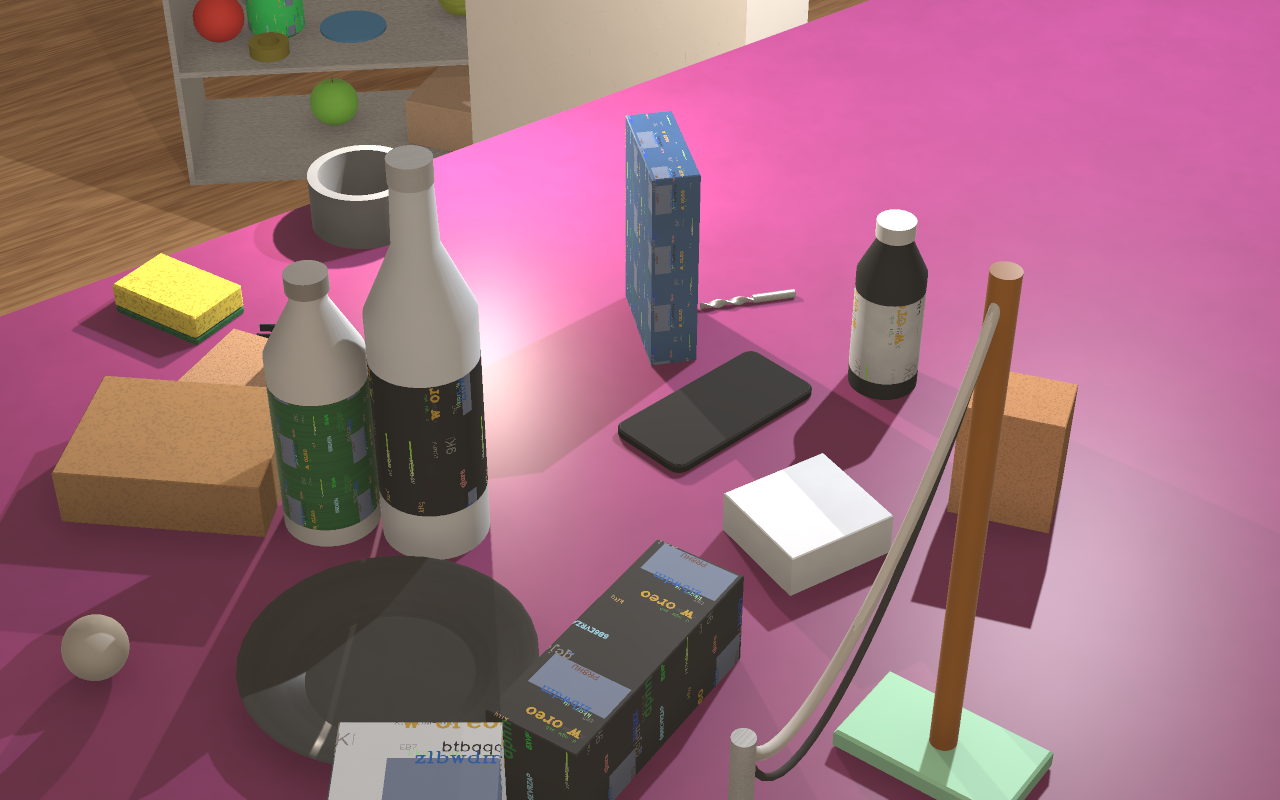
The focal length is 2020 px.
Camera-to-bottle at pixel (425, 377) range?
1.32 m.

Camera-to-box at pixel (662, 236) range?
1.52 m.

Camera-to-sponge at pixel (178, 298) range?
1.62 m.

